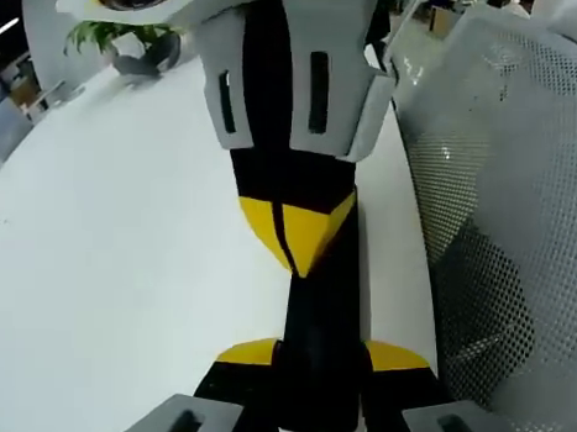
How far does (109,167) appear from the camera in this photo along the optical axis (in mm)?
266

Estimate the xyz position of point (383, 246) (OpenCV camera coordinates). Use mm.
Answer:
(63, 20, 165)

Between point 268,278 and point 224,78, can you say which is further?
point 268,278

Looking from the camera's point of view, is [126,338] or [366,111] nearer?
[366,111]

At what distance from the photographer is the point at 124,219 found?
20.7 centimetres

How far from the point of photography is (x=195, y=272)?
168mm

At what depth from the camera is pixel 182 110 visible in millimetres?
326

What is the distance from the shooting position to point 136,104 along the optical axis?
383mm

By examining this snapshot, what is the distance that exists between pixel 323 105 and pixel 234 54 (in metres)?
0.044

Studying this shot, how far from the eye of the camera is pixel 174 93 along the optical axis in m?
0.378

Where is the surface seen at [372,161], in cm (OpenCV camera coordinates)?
(7.3, -4.8, 21.6)

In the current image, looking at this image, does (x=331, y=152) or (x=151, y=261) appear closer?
(x=331, y=152)

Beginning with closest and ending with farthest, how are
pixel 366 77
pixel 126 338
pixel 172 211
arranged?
pixel 366 77, pixel 126 338, pixel 172 211

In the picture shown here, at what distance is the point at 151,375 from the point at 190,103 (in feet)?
1.116

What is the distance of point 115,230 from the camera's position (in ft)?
0.658

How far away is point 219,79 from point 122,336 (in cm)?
17.0

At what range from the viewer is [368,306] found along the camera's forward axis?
0.462ft

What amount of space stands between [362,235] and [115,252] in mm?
199

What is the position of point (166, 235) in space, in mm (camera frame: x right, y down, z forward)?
(-97, 15, 190)

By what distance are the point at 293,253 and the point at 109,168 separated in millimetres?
271

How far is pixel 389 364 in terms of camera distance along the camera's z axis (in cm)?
8.0

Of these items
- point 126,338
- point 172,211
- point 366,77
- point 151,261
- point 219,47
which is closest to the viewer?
point 366,77

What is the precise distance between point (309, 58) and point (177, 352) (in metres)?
0.165
